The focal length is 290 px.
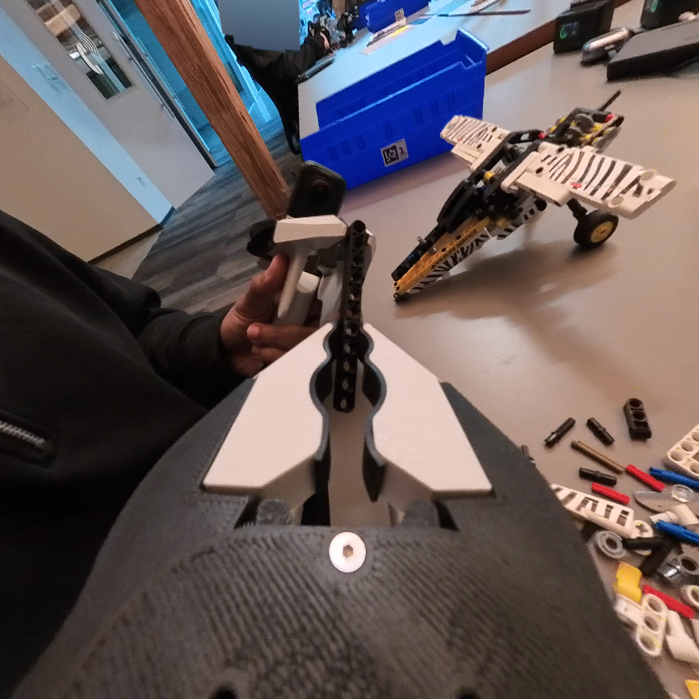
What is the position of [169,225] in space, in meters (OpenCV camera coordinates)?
(-2.303, -1.587, 3.745)

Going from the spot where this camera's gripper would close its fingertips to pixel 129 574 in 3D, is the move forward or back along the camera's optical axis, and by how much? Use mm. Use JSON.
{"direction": "back", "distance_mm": 102}

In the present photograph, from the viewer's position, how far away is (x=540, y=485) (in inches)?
2.54

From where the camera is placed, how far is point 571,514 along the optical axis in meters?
0.160

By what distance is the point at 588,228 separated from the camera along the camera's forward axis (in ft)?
0.814

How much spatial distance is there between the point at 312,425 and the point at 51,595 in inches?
7.86

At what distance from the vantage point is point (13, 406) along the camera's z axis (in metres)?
0.171

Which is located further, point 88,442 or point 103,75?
point 103,75

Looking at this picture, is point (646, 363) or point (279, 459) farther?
point (646, 363)

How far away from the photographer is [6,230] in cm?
22.9

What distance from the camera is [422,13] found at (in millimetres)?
1290

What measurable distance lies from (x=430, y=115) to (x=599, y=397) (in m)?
0.455

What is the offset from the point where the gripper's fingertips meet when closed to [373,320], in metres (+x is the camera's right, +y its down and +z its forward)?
(0.026, -0.017, 0.161)

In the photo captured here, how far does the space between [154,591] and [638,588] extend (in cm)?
19.9

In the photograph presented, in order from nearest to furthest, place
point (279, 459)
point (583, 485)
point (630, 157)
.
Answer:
point (279, 459) < point (583, 485) < point (630, 157)

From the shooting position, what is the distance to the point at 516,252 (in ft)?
0.970

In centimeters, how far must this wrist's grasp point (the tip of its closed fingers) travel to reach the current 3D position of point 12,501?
20.3

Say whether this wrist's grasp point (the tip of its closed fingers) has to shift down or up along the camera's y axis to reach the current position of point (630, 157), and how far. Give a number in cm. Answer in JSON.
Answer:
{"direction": "up", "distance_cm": 19.1}

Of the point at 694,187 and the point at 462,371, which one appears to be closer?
the point at 462,371

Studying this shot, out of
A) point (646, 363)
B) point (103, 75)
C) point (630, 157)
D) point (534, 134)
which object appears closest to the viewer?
point (646, 363)

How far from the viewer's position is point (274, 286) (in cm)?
20.4

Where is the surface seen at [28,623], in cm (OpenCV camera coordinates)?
(-15.8, 13.5, 14.5)

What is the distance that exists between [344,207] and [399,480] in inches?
20.21

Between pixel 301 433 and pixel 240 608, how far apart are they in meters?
0.037

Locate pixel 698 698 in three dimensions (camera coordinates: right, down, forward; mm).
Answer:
(135, 135, 113)

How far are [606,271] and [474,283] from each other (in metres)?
0.102

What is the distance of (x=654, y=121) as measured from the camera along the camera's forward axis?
0.333 metres
